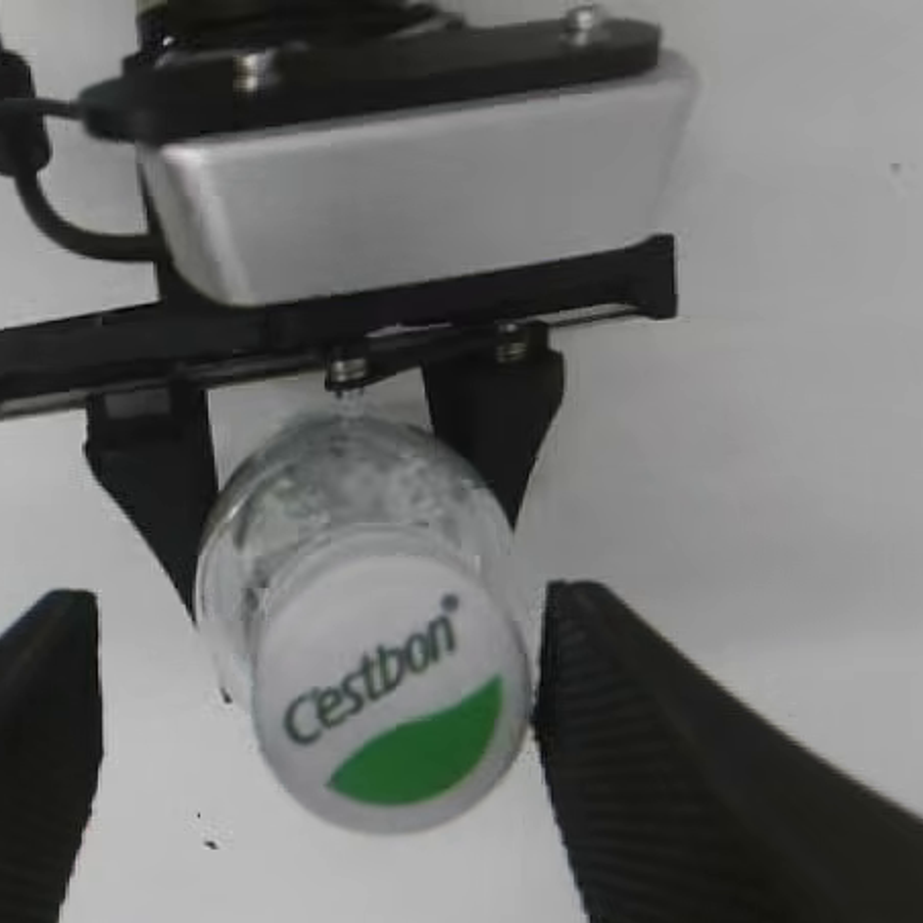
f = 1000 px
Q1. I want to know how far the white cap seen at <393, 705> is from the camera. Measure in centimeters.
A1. About 10.8 centimetres.

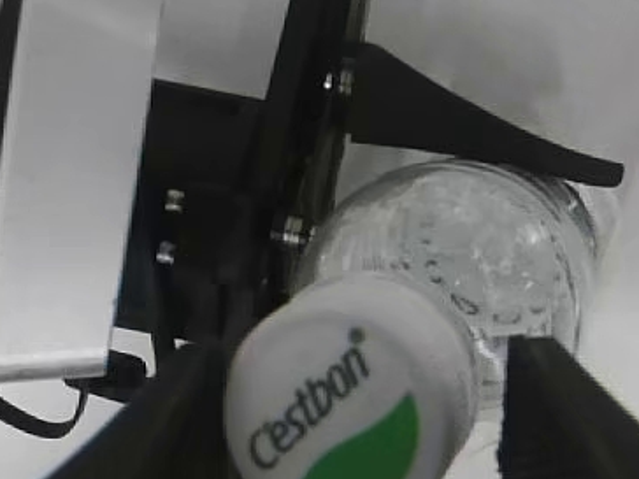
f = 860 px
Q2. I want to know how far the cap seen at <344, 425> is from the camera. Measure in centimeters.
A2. About 10.5 centimetres.

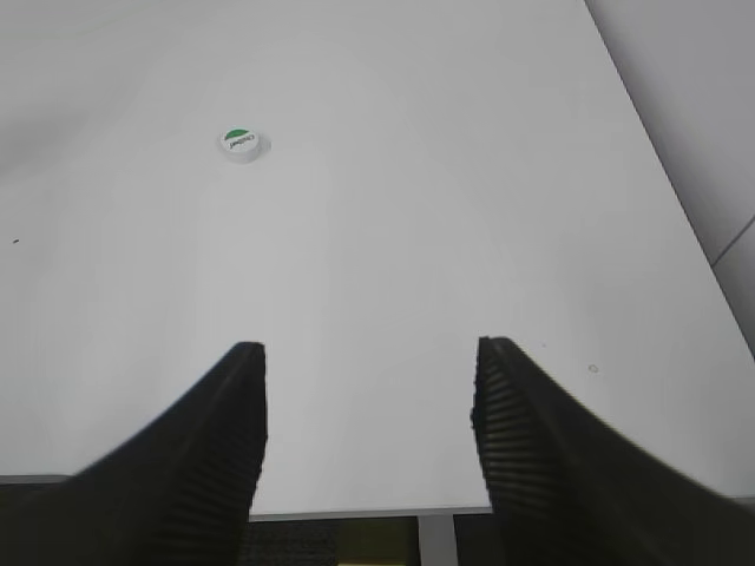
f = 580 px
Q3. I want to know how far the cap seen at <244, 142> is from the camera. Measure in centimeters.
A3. About 47.0 centimetres.

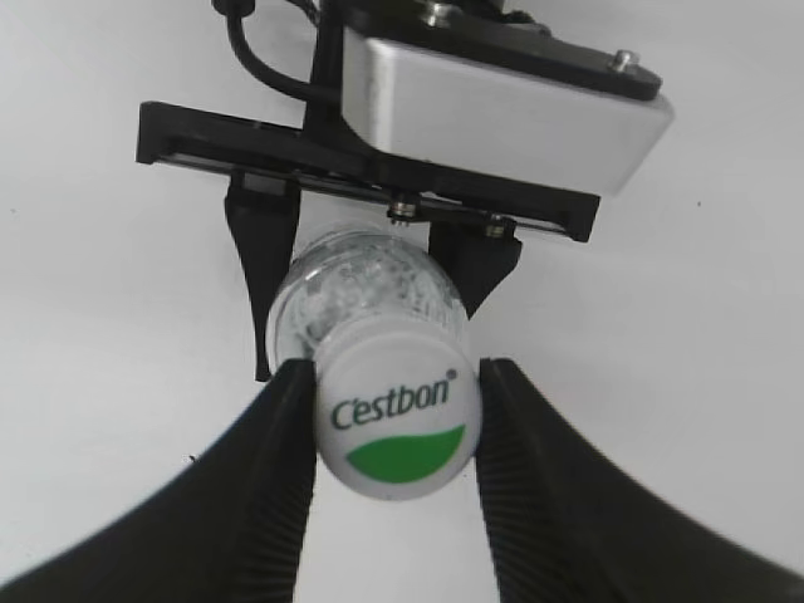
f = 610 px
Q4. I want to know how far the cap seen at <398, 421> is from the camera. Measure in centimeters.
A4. About 10.7 centimetres.

